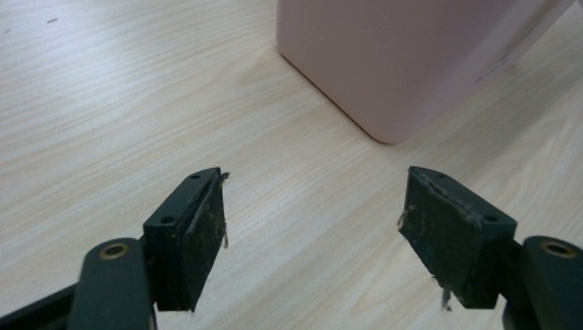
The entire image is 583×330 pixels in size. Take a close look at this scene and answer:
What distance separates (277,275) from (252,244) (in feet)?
0.074

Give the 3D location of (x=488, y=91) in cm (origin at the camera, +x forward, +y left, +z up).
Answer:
(26.9, -17.9, 6.7)

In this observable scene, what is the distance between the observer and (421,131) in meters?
0.234

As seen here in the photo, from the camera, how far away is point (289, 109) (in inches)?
9.07

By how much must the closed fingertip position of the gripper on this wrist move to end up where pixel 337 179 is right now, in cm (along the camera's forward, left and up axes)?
(8.8, -2.1, -0.2)

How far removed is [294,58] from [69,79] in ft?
0.565

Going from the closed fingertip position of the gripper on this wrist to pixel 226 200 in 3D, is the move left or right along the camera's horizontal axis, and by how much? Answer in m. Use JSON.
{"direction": "left", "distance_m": 0.050}

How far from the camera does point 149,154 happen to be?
0.196 m

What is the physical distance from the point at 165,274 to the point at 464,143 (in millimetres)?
234

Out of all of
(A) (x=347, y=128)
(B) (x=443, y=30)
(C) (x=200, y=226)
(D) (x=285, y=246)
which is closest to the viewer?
(C) (x=200, y=226)

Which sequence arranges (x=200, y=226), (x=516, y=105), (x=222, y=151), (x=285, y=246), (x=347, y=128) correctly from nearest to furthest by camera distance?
1. (x=200, y=226)
2. (x=285, y=246)
3. (x=222, y=151)
4. (x=347, y=128)
5. (x=516, y=105)

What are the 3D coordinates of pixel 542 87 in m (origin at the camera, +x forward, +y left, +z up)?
(0.281, -0.238, 0.074)

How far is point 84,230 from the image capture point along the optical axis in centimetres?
16.5

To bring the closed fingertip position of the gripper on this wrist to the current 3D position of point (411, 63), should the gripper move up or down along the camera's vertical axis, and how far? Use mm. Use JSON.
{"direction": "up", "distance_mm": 63}

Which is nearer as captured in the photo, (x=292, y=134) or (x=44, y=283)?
(x=44, y=283)

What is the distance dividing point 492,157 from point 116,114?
28.1 centimetres

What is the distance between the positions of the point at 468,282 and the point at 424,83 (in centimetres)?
12.7

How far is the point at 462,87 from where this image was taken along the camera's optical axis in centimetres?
20.6

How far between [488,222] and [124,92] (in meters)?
0.238

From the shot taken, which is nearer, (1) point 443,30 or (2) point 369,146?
(1) point 443,30

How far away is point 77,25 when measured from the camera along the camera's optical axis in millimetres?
256

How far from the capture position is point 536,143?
24.1cm

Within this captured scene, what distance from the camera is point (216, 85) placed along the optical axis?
23.5 centimetres

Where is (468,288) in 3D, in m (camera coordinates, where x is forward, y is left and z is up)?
(0.071, -0.043, -0.030)

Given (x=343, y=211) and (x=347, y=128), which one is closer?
(x=343, y=211)

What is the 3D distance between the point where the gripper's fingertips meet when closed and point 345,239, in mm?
79

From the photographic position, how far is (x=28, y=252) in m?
0.156
